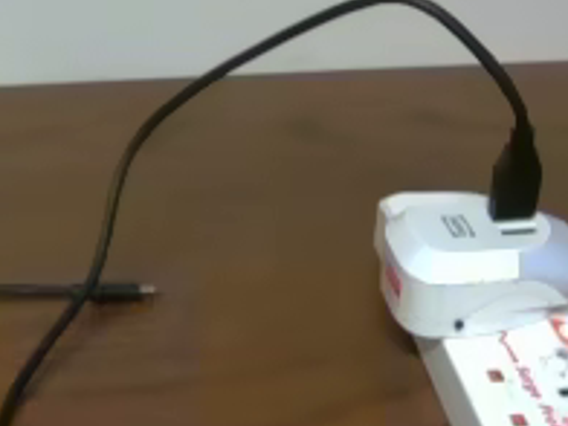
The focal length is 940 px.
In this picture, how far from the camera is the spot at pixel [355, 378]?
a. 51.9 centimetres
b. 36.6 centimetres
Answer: b.
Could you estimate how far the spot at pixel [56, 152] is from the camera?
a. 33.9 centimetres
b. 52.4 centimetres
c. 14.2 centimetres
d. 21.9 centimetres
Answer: b.
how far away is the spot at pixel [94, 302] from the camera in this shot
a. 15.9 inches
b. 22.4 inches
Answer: a.
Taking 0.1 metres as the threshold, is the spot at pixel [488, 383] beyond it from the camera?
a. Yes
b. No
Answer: a.
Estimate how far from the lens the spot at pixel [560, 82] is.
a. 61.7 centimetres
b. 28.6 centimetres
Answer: a.
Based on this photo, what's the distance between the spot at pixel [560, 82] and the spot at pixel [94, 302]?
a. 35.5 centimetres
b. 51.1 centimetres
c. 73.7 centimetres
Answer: a.
